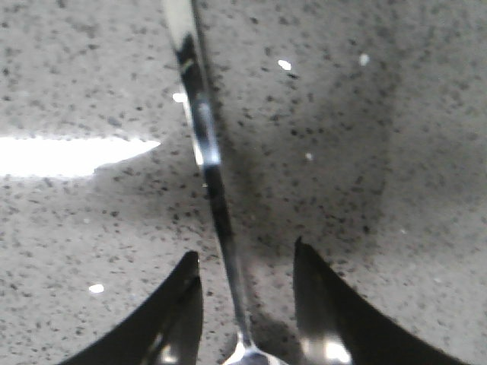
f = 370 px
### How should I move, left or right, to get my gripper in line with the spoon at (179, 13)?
left

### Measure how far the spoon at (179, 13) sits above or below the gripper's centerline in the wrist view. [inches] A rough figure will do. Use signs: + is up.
3

